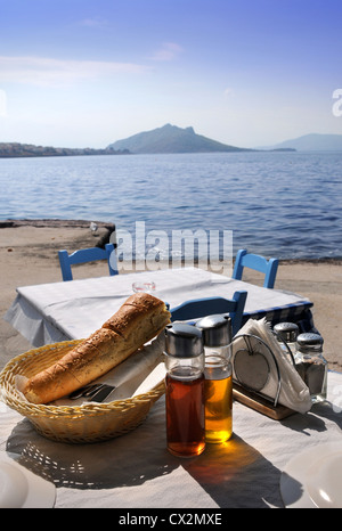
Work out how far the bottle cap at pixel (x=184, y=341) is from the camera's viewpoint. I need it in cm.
98.3 cm.
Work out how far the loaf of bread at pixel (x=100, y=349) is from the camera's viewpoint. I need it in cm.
113.0 cm.
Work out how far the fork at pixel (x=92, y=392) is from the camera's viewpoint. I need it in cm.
113.4 cm.
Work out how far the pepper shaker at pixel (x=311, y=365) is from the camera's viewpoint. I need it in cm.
117.4 cm.
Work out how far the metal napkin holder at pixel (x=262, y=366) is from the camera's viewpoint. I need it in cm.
114.2 cm.
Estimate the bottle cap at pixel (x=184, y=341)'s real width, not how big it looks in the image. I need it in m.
0.051 m.
